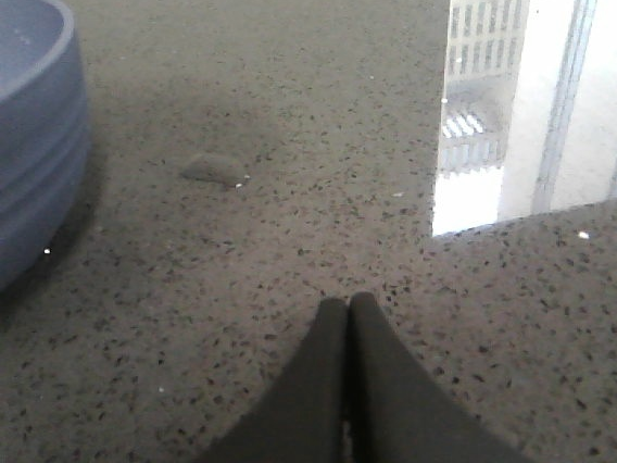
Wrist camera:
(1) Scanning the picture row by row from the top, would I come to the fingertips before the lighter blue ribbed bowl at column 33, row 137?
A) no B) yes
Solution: A
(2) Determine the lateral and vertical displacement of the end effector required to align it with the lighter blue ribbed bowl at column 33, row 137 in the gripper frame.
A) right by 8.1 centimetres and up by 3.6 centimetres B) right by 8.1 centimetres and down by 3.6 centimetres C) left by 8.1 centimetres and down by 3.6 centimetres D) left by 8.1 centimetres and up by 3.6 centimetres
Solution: D
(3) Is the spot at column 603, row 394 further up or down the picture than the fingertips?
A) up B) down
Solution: B
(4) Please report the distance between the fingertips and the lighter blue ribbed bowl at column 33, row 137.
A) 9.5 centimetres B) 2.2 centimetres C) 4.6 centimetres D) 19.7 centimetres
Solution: A
